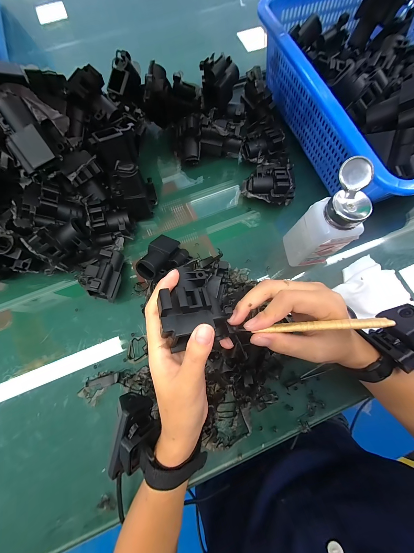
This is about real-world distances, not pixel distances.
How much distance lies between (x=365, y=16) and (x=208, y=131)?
1.086ft

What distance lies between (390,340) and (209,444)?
24.2cm

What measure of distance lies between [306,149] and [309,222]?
0.197 meters

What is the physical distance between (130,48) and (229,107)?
87.0cm

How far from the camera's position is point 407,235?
58.9 centimetres

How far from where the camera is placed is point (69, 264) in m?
0.297

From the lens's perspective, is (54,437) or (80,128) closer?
(54,437)

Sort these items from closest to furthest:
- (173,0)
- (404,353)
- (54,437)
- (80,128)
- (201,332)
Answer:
(201,332) → (404,353) → (54,437) → (80,128) → (173,0)

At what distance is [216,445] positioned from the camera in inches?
10.30

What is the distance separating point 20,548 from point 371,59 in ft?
2.657

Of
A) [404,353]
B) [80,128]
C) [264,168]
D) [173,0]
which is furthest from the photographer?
[173,0]

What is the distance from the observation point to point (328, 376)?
0.932ft

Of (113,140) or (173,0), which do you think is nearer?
(113,140)

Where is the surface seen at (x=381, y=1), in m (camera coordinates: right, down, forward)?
(0.278, -0.437, 0.324)

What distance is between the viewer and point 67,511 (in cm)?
24.7

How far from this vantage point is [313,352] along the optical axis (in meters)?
0.163

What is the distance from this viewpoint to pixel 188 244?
0.678 meters

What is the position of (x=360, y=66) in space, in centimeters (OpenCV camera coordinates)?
(19.2, -26.2, 25.5)

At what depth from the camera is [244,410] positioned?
0.895 ft

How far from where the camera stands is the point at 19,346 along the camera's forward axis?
0.964 meters

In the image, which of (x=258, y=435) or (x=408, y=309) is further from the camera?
(x=258, y=435)

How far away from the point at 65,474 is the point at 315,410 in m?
0.334

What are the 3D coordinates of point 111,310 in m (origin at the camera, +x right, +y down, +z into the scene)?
(-0.146, 0.052, 0.311)
